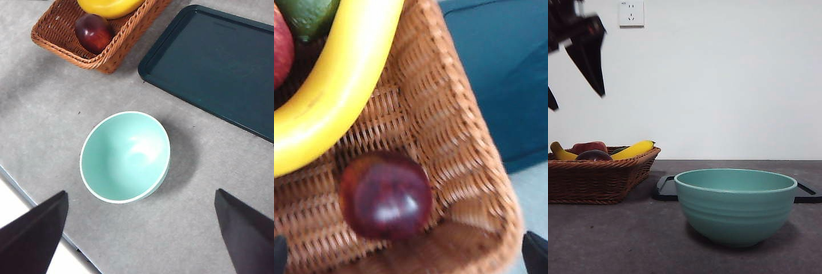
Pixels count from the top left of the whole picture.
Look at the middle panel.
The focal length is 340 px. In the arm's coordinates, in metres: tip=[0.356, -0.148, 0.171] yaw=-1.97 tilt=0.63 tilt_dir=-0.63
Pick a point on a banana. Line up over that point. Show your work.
Banana: pixel (310, 109)
Where the gripper would land: (384, 245)
Error right in the image ≈ -0.050 m
Error up in the image ≈ 0.085 m
Image right, in the arm's axes = (cos(yaw), sin(yaw)) = (cos(-1.97), sin(-1.97)) = (-0.389, -0.921)
Image up, in the arm's axes = (-sin(yaw), cos(yaw)) = (0.921, -0.389)
Move = error right × image right + error up × image up = -0.050 × (-0.389, -0.921) + 0.085 × (0.921, -0.389) = (0.098, 0.013) m
Goal = tip + move = (0.356, -0.148) + (0.098, 0.013) = (0.454, -0.135) m
Length of the move = √(0.098² + 0.013²) = 0.099 m
Lined up already (within 0.02 m)? 0.099 ≥ 0.02, so no
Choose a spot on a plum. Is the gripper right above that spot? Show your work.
Plum: pixel (384, 195)
Where the gripper would land: (384, 245)
Error right in the image ≈ -0.002 m
Error up in the image ≈ 0.028 m
Image right, in the arm's axes = (cos(yaw), sin(yaw)) = (cos(-1.97), sin(-1.97)) = (-0.389, -0.921)
Image up, in the arm's axes = (-sin(yaw), cos(yaw)) = (0.921, -0.389)
Move = error right × image right + error up × image up = -0.002 × (-0.389, -0.921) + 0.028 × (0.921, -0.389) = (0.027, -0.009) m
Goal = tip + move = (0.356, -0.148) + (0.027, -0.009) = (0.383, -0.157) m
Length of the move = √(0.027² + (-0.009)²) = 0.028 m
Lined up (within 0.02 m)? 0.028 ≥ 0.02, so no
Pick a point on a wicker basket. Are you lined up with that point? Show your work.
Wicker basket: pixel (475, 161)
Where the gripper would land: (384, 245)
Error right in the image ≈ 0.061 m
Error up in the image ≈ 0.055 m
Image right, in the arm's axes = (cos(yaw), sin(yaw)) = (cos(-1.97), sin(-1.97)) = (-0.389, -0.921)
Image up, in the arm's axes = (-sin(yaw), cos(yaw)) = (0.921, -0.389)
Move = error right × image right + error up × image up = 0.061 × (-0.389, -0.921) + 0.055 × (0.921, -0.389) = (0.027, -0.078) m
Goal = tip + move = (0.356, -0.148) + (0.027, -0.078) = (0.383, -0.226) m
Length of the move = √(0.027² + (-0.078)²) = 0.083 m
Lined up (within 0.02 m)? 0.083 ≥ 0.02, so no
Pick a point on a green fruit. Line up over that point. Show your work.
Green fruit: pixel (310, 4)
Where the gripper would land: (384, 245)
Error right in the image ≈ -0.053 m
Error up in the image ≈ 0.159 m
Image right, in the arm's axes = (cos(yaw), sin(yaw)) = (cos(-1.97), sin(-1.97)) = (-0.389, -0.921)
Image up, in the arm's axes = (-sin(yaw), cos(yaw)) = (0.921, -0.389)
Move = error right × image right + error up × image up = -0.053 × (-0.389, -0.921) + 0.159 × (0.921, -0.389) = (0.167, -0.013) m
Goal = tip + move = (0.356, -0.148) + (0.167, -0.013) = (0.523, -0.161) m
Length of the move = √(0.167² + (-0.013)²) = 0.168 m
Lined up already (within 0.02 m)? 0.168 ≥ 0.02, so no
